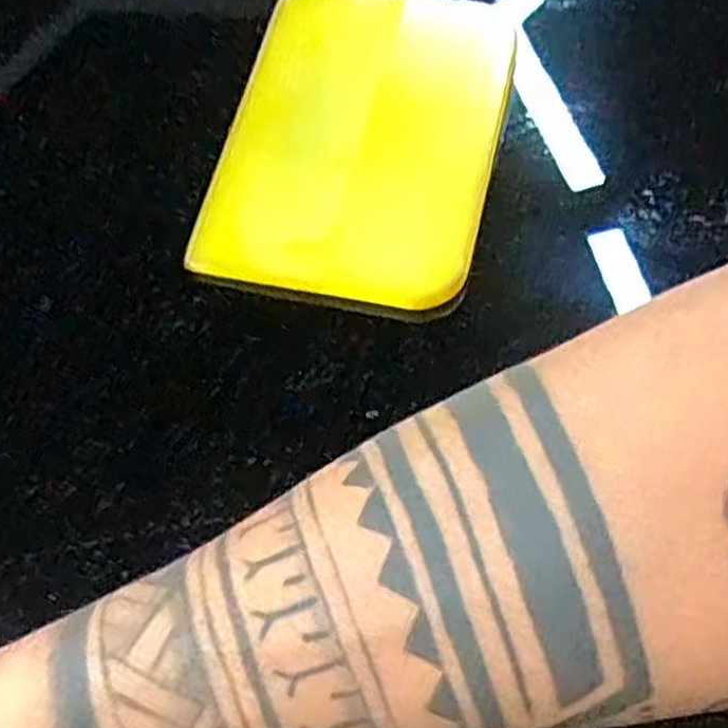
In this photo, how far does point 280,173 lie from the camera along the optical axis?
23.1 cm

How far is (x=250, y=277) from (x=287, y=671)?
113 millimetres

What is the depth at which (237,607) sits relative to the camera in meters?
0.15

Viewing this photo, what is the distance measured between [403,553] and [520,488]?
0.02m

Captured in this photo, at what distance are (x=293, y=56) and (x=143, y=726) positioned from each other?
187 mm

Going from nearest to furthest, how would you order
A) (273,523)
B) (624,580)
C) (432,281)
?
(624,580), (273,523), (432,281)

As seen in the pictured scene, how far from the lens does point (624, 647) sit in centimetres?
13.6

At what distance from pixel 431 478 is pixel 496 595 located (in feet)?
0.08

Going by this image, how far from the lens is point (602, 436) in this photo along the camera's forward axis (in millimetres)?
140

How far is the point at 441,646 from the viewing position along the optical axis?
0.14 metres

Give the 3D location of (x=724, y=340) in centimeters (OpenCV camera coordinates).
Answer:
(6.2, -0.4, 14.3)

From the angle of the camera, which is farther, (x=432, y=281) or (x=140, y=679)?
(x=432, y=281)

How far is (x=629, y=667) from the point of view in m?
0.14

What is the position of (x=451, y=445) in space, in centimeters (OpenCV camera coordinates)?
(1.6, 1.5, 15.2)

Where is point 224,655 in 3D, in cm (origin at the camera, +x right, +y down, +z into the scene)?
(-2.4, 5.0, 14.3)

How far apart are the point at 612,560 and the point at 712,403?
0.03m

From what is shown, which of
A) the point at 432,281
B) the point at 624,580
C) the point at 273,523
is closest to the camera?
the point at 624,580

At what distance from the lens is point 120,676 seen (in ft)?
0.47

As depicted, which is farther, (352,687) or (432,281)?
(432,281)

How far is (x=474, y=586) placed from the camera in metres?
0.14

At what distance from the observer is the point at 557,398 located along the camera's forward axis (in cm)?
14.8

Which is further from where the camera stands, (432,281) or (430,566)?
(432,281)

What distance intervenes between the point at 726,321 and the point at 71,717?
131 mm
